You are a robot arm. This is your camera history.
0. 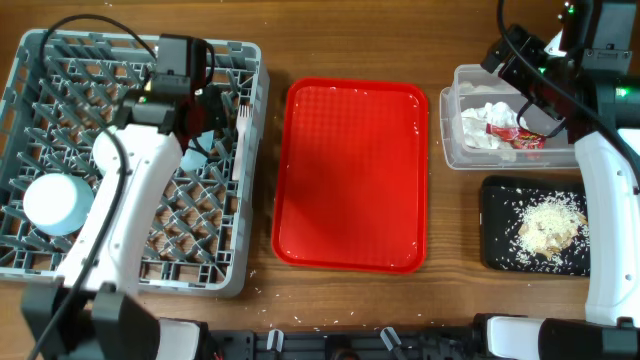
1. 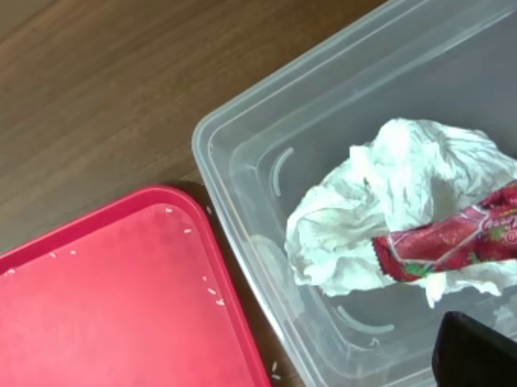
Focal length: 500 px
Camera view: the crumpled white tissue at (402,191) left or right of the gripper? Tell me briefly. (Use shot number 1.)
It's right for the crumpled white tissue at (402,191).
